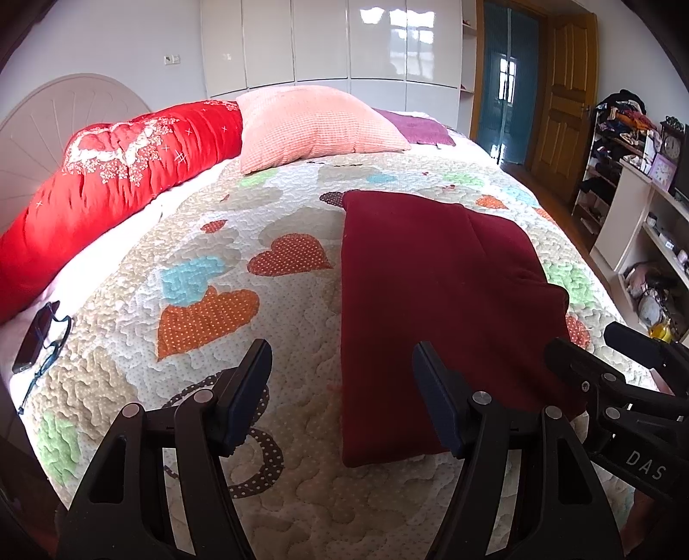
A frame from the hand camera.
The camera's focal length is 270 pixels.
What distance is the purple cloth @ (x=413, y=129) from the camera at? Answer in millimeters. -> 737 millimeters.
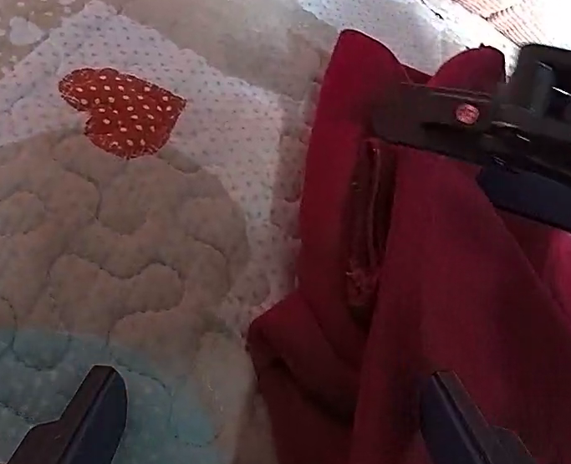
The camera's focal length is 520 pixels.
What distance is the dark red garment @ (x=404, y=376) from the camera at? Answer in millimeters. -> 121 millimeters.
